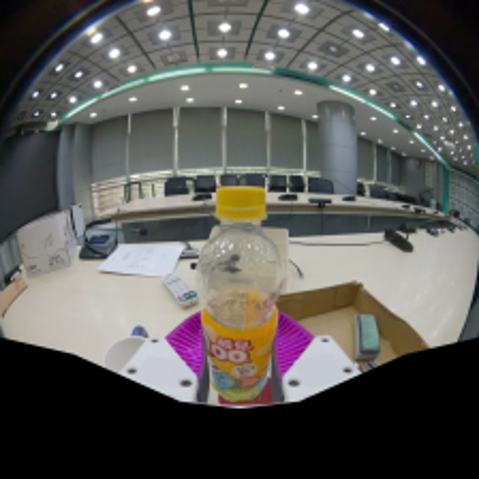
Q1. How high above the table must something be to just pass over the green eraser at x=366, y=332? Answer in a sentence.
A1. Its top is 0.036 meters up.

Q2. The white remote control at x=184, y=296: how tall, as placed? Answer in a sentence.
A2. It stands 0.026 meters high.

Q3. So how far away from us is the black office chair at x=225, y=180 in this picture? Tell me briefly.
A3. Depth: 4.873 meters.

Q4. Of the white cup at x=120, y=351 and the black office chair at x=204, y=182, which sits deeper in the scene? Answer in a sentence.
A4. That would be the black office chair.

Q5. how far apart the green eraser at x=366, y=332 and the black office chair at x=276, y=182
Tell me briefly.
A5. 5.423 meters or so.

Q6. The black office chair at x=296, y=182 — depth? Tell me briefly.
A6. 5.541 meters.

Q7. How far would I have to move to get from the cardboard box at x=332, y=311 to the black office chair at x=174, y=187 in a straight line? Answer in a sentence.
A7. My estimate is 4.508 meters.

